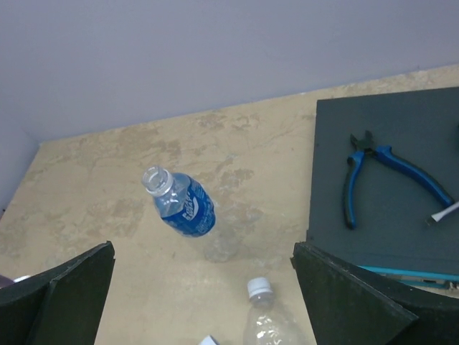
If a card slides sideways across the lens and the bottle at [183, 200] is still visible after the white cap at [259, 285] is hidden, which side did the card come from, right or left?
(A) right (B) left
Answer:
A
If fog creeps into the image from the bottom edge, which of the white cap at [259, 285] or the bottle at [183, 200] is swallowed first?
(A) the white cap (B) the bottle
Answer:
A
Gripper yanks the white cap at [259, 285] sideways, camera view: which way does it go, right or left?
(A) right (B) left
Answer:
B
Scanning the photo bottom row first and moving up, which gets encountered later, the white cap at [259, 285] or the bottle at [183, 200]?
(A) the white cap (B) the bottle
Answer:
B
